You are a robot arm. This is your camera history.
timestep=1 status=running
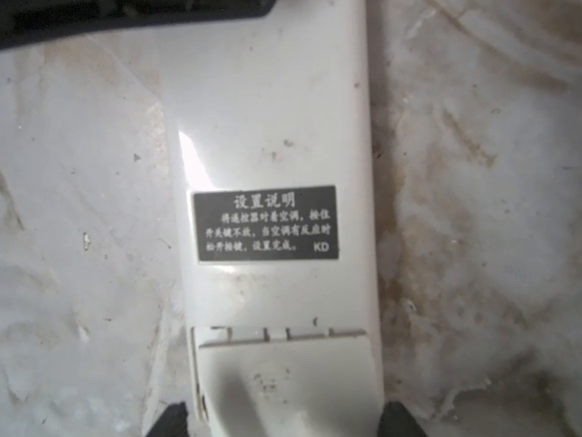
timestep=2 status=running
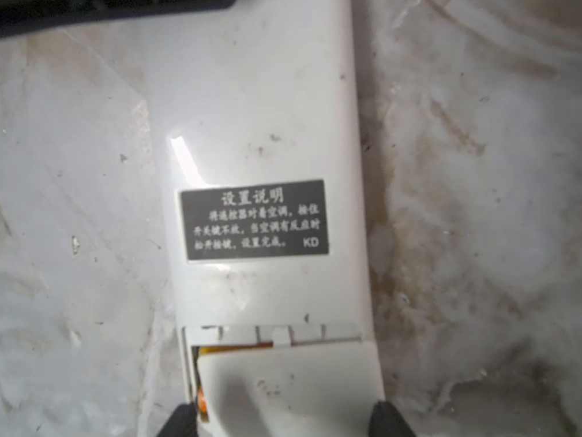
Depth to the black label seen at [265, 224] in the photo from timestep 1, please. 9.8 centimeters
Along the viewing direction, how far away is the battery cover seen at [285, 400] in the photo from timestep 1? 10.4 centimeters
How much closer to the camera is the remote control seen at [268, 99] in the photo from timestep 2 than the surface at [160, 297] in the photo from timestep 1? 3.7 centimeters
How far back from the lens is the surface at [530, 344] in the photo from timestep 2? 10.9 centimeters
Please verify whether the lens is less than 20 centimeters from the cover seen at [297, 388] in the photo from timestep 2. yep
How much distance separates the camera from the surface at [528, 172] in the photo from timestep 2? 10.2 centimeters
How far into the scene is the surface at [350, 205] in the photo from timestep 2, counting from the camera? 9.3 centimeters
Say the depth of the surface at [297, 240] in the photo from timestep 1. 9.7 centimeters
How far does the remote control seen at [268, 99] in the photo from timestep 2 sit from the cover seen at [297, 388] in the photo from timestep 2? 6.9 centimeters
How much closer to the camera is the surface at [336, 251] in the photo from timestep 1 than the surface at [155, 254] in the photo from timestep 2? 2.8 centimeters
